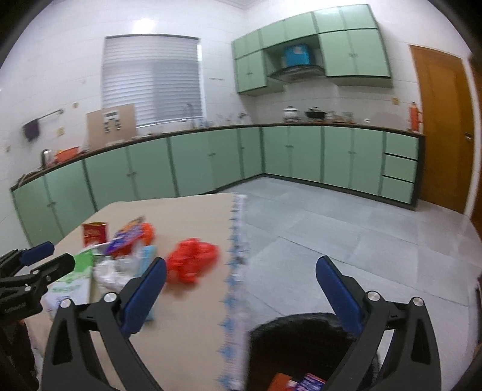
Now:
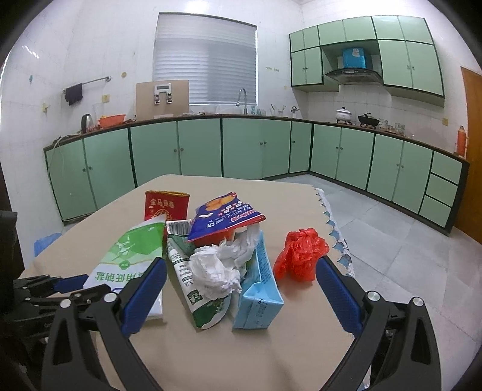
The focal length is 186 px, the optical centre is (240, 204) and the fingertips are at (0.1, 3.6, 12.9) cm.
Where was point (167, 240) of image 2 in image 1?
[94, 260]
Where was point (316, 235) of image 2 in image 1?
[200, 243]
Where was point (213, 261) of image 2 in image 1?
[107, 270]
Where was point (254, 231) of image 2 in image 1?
[140, 246]
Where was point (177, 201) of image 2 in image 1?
[100, 229]
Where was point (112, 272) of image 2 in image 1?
[62, 287]
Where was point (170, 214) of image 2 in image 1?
[97, 240]
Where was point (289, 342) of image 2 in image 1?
[169, 332]
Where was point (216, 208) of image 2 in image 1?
[126, 231]
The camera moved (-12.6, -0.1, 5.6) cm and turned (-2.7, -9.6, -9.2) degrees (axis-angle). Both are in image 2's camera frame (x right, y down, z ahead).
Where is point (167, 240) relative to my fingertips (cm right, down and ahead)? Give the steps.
Match in image 1: (94, 260)
Lens distortion: too large to triangulate
Depth: about 23.8 cm
Right of the camera: about -10.2 cm
Down from the camera: about 4.9 cm
From the fingertips = (right, down, depth) - fingertips = (-10.2, 4.9, 23.8) - (0.1, 3.6, 12.9) = (-10.3, 1.3, 10.9) cm
Would the fingertips close on that exact spot? no
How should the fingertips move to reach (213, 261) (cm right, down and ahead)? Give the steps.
Match in image 1: (107, 270)
Lens distortion: too large to triangulate
Depth: about 16.1 cm
Right of the camera: about -2.5 cm
Down from the camera: about 5.1 cm
From the fingertips = (right, down, depth) - fingertips = (-2.5, 5.1, 16.1) - (0.1, 3.6, 12.9) = (-2.6, 1.5, 3.2) cm
Would the fingertips close on that exact spot? no
